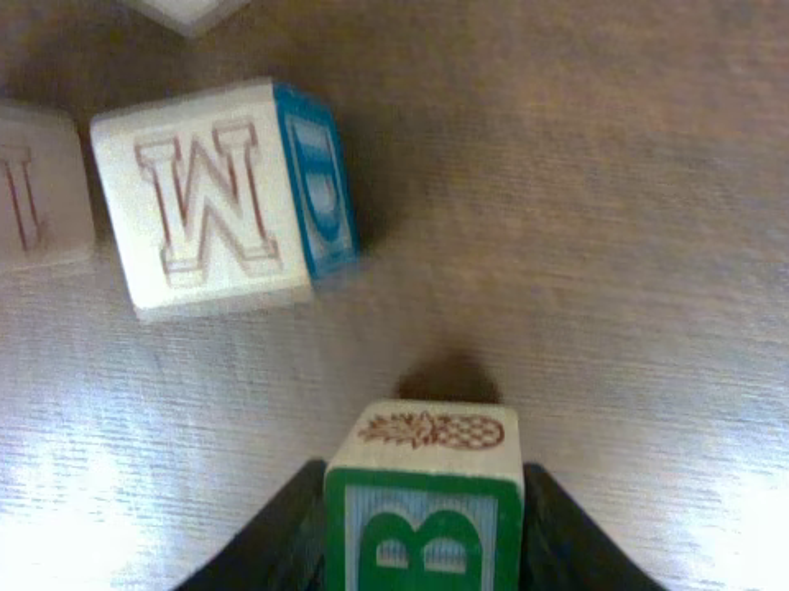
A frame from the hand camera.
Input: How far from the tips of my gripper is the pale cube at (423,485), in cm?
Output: 2.1
